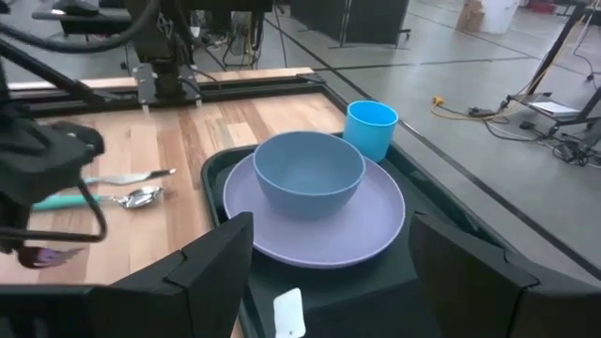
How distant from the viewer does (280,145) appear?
457 millimetres

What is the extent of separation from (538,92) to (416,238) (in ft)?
12.627

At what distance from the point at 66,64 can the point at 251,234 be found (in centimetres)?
374.8

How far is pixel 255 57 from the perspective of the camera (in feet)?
5.508

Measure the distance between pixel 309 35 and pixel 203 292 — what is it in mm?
4896

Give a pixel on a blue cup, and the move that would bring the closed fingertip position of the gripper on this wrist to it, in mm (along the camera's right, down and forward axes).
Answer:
(372, 127), offset (104, -89, 386)

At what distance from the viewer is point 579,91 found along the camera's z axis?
3.174 m

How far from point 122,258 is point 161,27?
41.3cm

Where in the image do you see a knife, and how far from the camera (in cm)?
(131, 176), 47.1 cm

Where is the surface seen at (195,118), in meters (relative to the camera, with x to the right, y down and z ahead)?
(-0.219, -0.108, 0.631)

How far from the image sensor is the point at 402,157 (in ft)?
1.819

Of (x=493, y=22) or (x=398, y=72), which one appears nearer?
(x=398, y=72)

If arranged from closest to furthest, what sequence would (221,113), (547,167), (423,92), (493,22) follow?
(221,113) → (547,167) → (423,92) → (493,22)

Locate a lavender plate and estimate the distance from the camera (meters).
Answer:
(366,234), 0.405 meters

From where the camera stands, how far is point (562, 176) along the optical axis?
214.5 centimetres

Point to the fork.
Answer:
(45,253)

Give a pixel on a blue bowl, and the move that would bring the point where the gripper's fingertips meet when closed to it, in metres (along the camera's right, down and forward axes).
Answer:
[308, 174], offset (0.000, -0.013, 0.367)

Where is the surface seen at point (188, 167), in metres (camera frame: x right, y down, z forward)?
(-0.188, -0.005, 0.505)

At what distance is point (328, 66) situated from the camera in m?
3.531

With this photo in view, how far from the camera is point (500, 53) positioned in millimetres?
4522

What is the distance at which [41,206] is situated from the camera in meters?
0.405

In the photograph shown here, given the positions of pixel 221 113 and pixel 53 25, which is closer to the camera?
pixel 221 113
